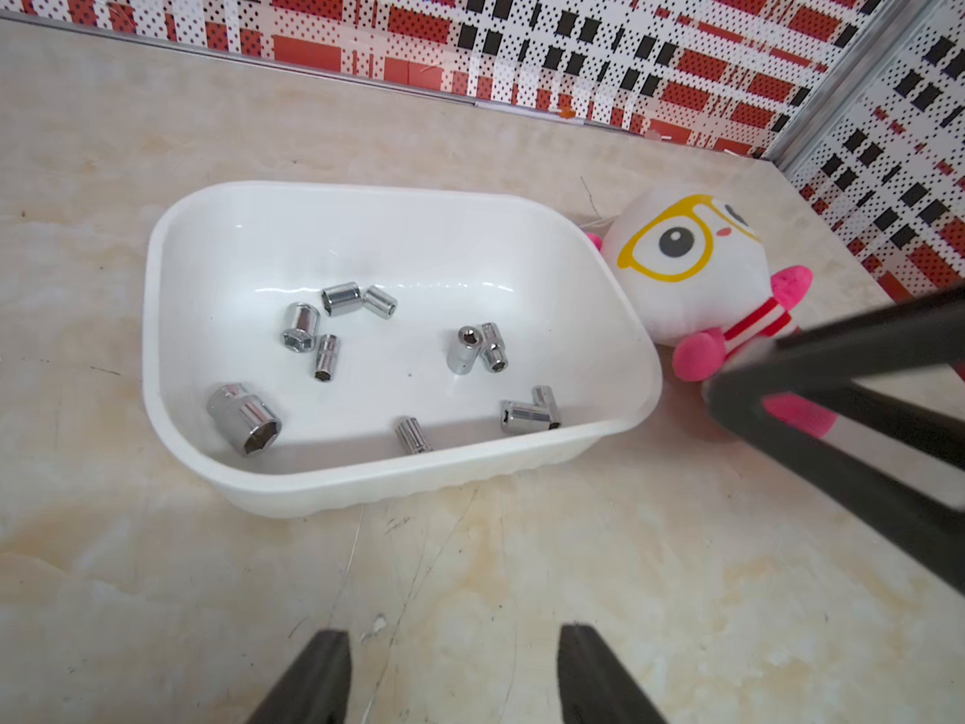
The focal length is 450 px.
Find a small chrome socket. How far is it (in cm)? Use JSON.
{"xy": [340, 298], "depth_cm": 27.9}
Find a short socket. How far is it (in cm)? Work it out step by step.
Location: (247, 424)
Opposite edges: (215, 390), (268, 445)
Apparent span = sqrt((268 - 215)^2 + (445 - 390)^2) = 76 px
Real span ≈ 3.5 cm
Distance = focal length * real span / apparent span = 450 * 3.5 / 76 = 20.7 cm
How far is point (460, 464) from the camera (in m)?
0.189
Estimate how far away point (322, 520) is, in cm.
22.3
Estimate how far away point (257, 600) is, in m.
0.198
